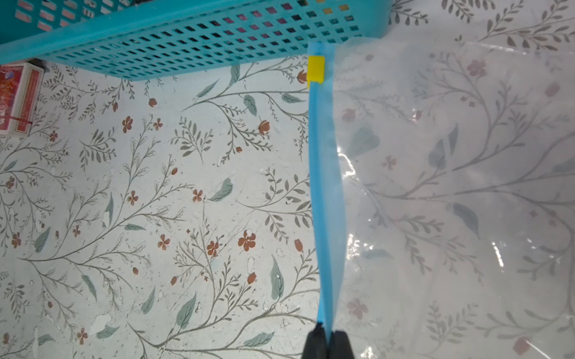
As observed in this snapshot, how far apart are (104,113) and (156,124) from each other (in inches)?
3.32

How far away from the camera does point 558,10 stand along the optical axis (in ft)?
0.546

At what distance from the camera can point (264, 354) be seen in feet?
0.733

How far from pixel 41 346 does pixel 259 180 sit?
1.004 feet

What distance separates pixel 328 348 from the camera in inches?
3.13

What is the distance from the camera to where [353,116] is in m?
0.221

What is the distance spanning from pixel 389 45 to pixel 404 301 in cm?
18.2

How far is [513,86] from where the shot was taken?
17.2cm

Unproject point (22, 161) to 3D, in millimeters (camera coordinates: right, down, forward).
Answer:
(-336, -20, 420)

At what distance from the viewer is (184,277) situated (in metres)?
0.271

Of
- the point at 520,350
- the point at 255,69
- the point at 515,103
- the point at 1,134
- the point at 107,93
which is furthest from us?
the point at 1,134

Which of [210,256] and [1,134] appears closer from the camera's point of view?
[210,256]

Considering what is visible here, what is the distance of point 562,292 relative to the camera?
0.469 ft

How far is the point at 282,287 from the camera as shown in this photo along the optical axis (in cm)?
22.6

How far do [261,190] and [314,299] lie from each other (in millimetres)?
95

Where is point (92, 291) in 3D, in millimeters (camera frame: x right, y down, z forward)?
(-198, 110, 322)

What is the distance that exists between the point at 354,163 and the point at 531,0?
0.161 meters

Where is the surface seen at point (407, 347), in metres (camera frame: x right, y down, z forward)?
(0.081, 0.107, 0.177)

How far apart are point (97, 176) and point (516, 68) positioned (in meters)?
0.410

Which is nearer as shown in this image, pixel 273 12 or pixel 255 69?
pixel 273 12

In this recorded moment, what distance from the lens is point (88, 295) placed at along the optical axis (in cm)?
32.5

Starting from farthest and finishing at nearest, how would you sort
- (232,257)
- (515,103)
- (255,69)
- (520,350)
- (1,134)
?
(1,134) → (255,69) → (232,257) → (515,103) → (520,350)

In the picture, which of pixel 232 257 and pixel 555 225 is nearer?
pixel 555 225
